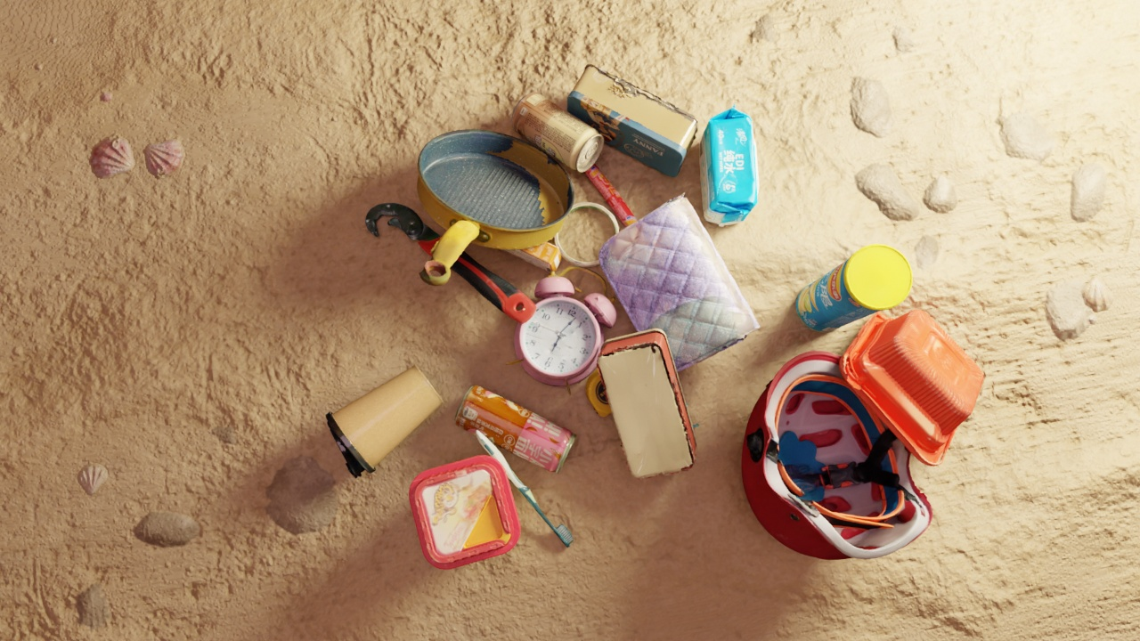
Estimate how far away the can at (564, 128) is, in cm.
106.3
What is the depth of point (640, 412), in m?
0.949
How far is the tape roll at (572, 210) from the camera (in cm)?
108.0
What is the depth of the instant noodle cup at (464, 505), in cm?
98.3
